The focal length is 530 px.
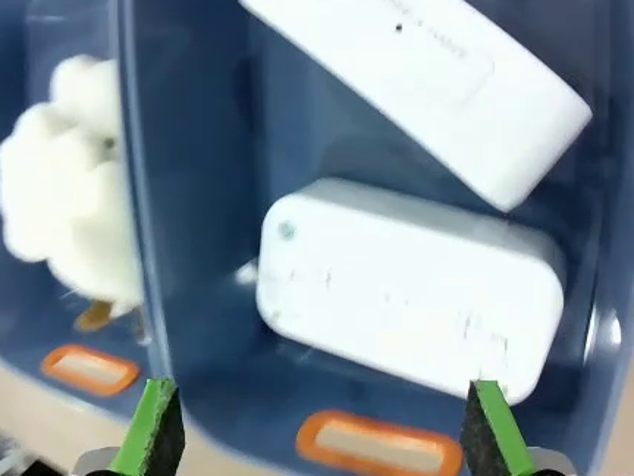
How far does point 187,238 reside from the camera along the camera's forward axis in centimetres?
24.5

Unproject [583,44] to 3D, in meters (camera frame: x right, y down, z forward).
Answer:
(0.119, -0.087, 0.207)

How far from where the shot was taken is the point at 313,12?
18.5 cm

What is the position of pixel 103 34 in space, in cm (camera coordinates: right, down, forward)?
(-14.3, -13.7, 31.9)

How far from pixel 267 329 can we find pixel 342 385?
0.195 ft

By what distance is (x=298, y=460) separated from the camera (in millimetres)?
236

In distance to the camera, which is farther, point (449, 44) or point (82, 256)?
point (82, 256)

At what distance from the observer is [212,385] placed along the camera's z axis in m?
0.27

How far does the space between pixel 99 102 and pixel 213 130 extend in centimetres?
7.4

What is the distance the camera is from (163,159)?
0.22 metres

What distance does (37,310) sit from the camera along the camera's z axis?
1.242 ft

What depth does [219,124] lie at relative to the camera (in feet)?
0.84

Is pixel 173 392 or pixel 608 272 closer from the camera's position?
pixel 173 392

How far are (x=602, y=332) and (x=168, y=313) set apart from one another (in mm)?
192

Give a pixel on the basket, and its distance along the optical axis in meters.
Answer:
(197, 152), 0.245 meters

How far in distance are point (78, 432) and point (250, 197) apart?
36.6 cm

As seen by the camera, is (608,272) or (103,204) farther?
(103,204)

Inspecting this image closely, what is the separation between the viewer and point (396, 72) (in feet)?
0.59
